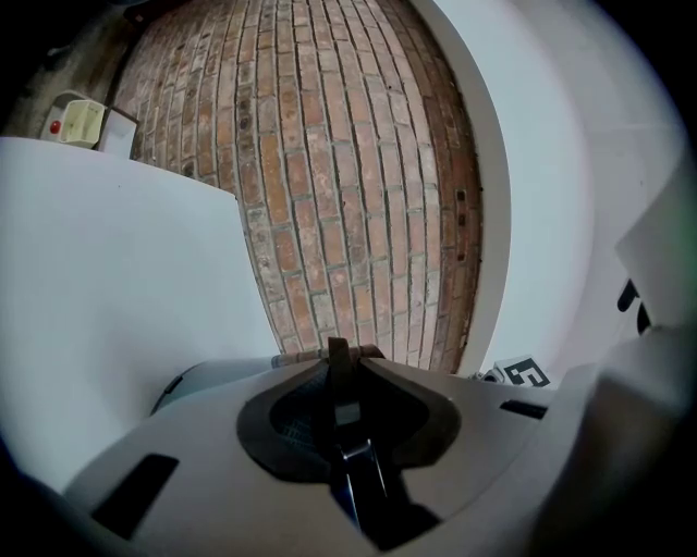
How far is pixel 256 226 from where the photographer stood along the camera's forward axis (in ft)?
1.165

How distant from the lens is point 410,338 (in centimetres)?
52.3

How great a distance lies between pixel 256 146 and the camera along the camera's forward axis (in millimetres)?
304

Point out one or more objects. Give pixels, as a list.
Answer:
- thin side handle (340, 354)

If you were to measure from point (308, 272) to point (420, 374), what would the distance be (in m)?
0.363

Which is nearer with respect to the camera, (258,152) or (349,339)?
(258,152)

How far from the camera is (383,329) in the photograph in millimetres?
492

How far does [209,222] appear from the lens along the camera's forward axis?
228 millimetres

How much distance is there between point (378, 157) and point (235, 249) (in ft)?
1.318

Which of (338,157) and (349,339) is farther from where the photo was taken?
(349,339)

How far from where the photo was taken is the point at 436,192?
0.400 m

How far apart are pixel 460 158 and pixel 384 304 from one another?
0.511 m

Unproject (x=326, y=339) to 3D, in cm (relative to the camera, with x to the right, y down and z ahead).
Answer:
(-5.8, 18.8, 46.9)

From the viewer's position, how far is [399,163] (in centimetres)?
36.6

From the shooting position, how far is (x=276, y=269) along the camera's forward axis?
390 millimetres

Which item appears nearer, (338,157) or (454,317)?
(338,157)

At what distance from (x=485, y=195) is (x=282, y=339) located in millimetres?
741

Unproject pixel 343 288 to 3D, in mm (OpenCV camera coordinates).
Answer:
(-6, 31, 433)
